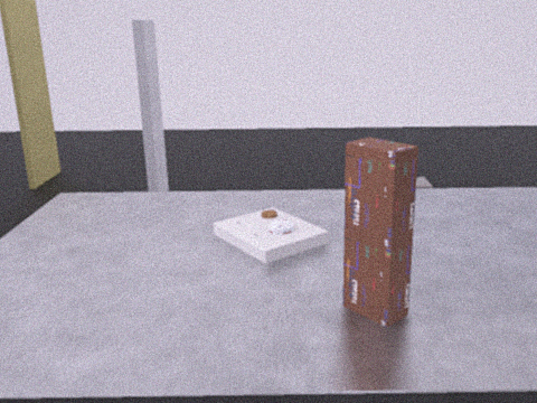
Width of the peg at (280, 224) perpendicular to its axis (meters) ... 0.049 m
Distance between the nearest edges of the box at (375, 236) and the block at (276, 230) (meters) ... 0.195 m
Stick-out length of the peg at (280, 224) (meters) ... 0.011 m
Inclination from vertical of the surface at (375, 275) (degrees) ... 0 deg
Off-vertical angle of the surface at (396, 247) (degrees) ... 0 deg
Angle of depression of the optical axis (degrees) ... 18 deg
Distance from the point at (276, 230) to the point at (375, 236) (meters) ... 0.321 m
